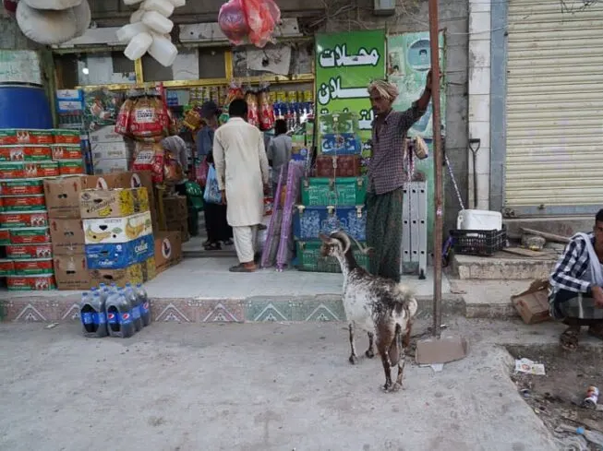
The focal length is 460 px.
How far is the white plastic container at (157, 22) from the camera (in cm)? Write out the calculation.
Endpoints: (143, 13), (171, 30)
True size ~ 30.6 cm
Size in pixels = sqrt((171 - 143)**2 + (30 - 13)**2) = 33 px
Distance = focal length * true size / size in pixels = 460 * 30.6 / 33 = 426.5 cm
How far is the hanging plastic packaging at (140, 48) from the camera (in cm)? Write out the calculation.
Endpoints: (148, 33), (128, 59)
True size ~ 29.6 cm
Size in pixels = sqrt((148 - 128)**2 + (59 - 33)**2) = 33 px
Distance = focal length * true size / size in pixels = 460 * 29.6 / 33 = 412.6 cm
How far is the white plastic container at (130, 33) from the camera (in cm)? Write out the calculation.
Endpoints: (118, 39), (144, 25)
True size ~ 28.3 cm
Size in pixels = sqrt((144 - 118)**2 + (39 - 25)**2) = 30 px
Distance = focal length * true size / size in pixels = 460 * 28.3 / 30 = 433.9 cm
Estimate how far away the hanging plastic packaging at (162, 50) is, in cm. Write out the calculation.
Endpoints: (168, 36), (161, 64)
True size ~ 27.6 cm
Size in pixels = sqrt((168 - 161)**2 + (64 - 36)**2) = 29 px
Distance = focal length * true size / size in pixels = 460 * 27.6 / 29 = 437.8 cm
